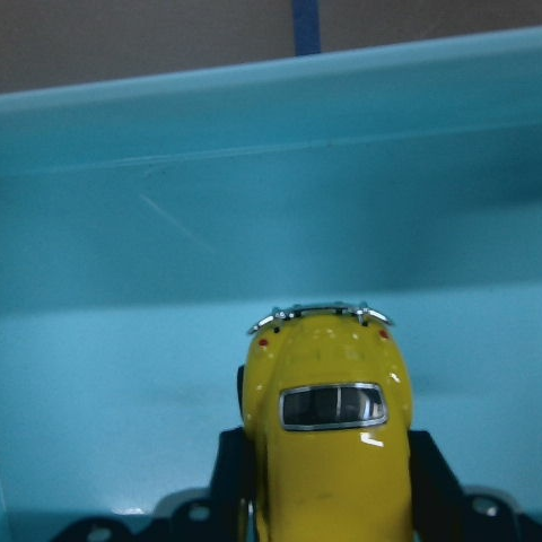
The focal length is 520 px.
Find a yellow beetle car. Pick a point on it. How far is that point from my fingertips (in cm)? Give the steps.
Where the fingertips would meet: pixel (326, 463), depth ≈ 16.0 cm
Yellow beetle car: pixel (325, 381), depth ≈ 13.2 cm
Ahead = object depth - fingertip depth = 13.2 - 16.0 = -2.8 cm
Right of the fingertips ≈ -0.2 cm
Down from the fingertips ≈ -3.1 cm
Straight-line distance = sqrt(ahead^2 + right^2 + down^2) = sqrt((-2.8)^2 + (-0.2)^2 + (-3.1)^2) = 4.2 cm
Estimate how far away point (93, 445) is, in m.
0.24
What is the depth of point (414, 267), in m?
0.21
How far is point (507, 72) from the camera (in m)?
0.12
